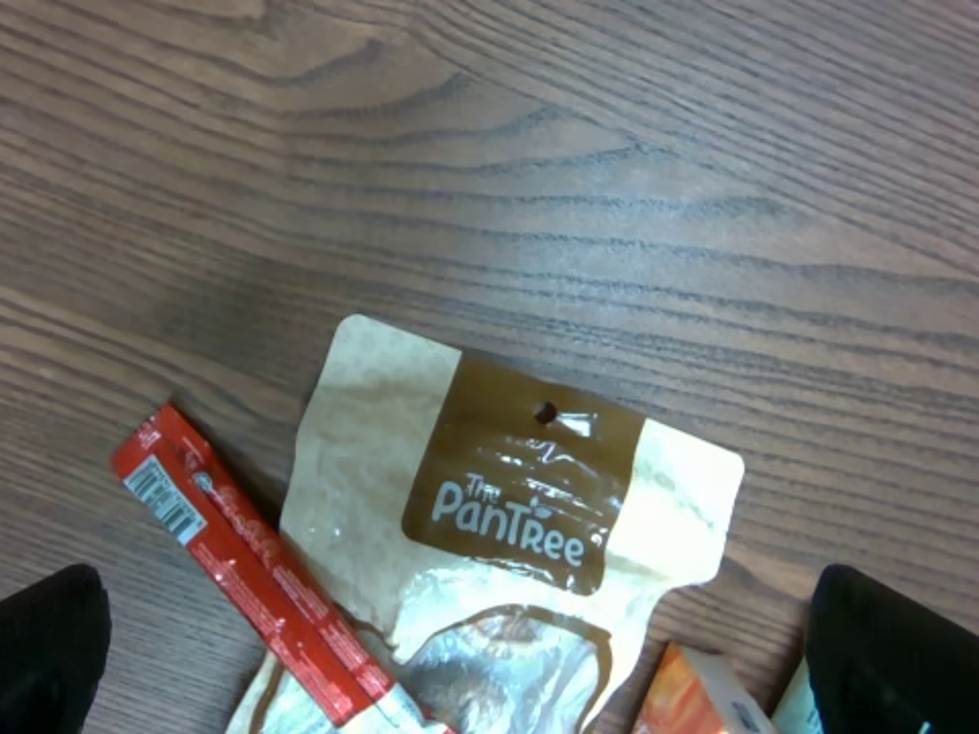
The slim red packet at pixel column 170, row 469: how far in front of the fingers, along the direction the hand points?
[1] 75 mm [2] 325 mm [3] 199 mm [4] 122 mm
4
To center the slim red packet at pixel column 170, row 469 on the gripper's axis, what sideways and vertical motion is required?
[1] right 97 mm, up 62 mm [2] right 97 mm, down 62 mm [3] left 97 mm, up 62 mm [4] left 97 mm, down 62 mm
4
